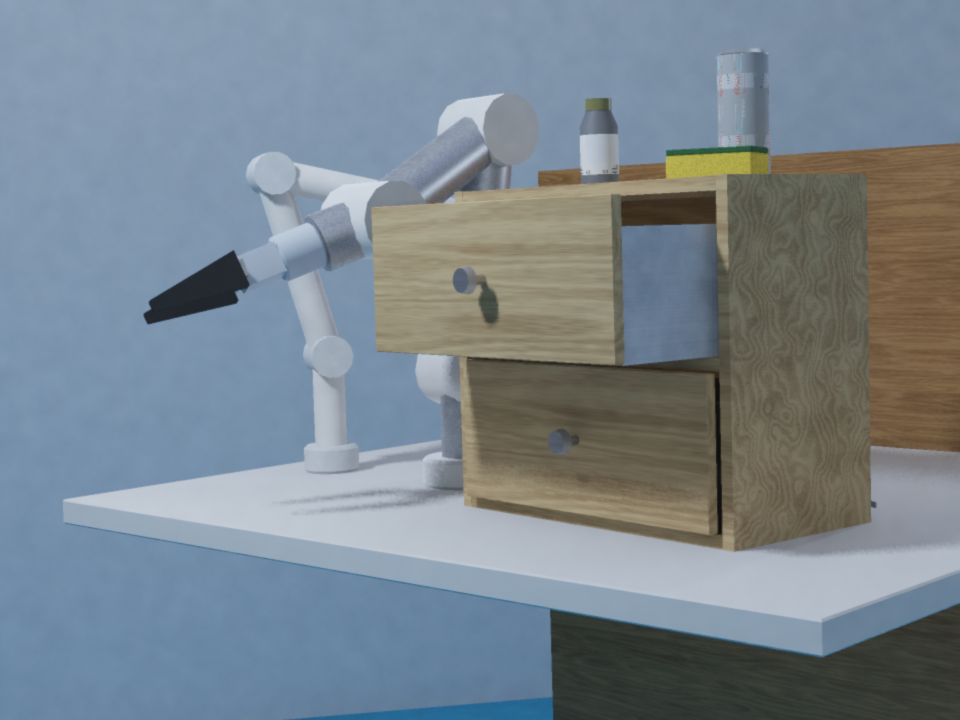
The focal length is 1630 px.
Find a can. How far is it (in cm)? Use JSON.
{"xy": [743, 98], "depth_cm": 166.8}
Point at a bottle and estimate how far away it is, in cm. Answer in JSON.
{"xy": [599, 143], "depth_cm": 179.6}
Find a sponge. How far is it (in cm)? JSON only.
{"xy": [716, 161], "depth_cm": 161.0}
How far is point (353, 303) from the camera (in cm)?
421.3
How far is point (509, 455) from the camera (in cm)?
174.6
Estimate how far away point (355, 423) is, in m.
4.235
